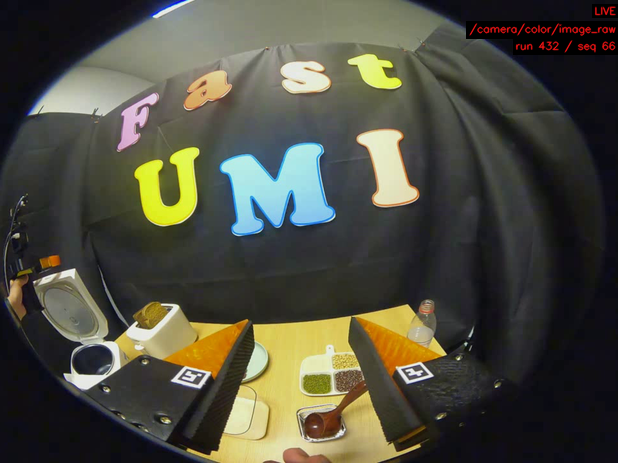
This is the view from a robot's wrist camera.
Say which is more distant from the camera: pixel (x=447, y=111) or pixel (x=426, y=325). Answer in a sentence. Between pixel (x=447, y=111) and pixel (x=426, y=325), the more distant from the lens is pixel (x=447, y=111).
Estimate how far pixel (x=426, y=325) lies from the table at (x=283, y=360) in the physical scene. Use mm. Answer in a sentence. The table at (x=283, y=360) and pixel (x=426, y=325) sit about 393 millimeters from each other.
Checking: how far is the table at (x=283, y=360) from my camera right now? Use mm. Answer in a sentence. The table at (x=283, y=360) appears at a camera distance of 474 millimeters.
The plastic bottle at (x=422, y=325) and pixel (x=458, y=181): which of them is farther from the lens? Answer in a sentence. Between the plastic bottle at (x=422, y=325) and pixel (x=458, y=181), the greater distance from the camera belongs to pixel (x=458, y=181).
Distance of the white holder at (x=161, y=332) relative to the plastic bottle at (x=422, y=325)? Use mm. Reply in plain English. Straight-line distance, the plastic bottle at (x=422, y=325) to the white holder at (x=161, y=332): 665 millimeters.
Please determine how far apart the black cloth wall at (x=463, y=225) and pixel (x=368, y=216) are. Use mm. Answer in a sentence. Between the black cloth wall at (x=463, y=225) and pixel (x=368, y=216), the distance is 369 millimeters.
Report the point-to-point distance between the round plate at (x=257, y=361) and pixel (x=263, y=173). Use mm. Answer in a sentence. The straight-line distance between the round plate at (x=257, y=361) and pixel (x=263, y=173) is 667 millimeters.
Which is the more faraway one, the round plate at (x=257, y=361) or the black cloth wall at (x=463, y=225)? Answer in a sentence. Looking at the round plate at (x=257, y=361) and the black cloth wall at (x=463, y=225), the one further back is the black cloth wall.
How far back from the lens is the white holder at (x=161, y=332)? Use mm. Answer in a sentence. From the lens, the white holder at (x=161, y=332) is about 416 millimeters away.
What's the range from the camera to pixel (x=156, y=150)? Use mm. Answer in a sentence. The estimated depth of pixel (x=156, y=150) from the camera is 614 millimeters.
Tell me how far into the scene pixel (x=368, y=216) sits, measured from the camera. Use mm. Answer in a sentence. From where the picture was taken, pixel (x=368, y=216) is about 680 millimeters away.
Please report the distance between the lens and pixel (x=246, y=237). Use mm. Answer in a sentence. Pixel (x=246, y=237) is at a depth of 693 millimeters.
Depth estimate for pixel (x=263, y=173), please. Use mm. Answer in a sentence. Relative to the camera, pixel (x=263, y=173) sits at a depth of 666 millimeters.
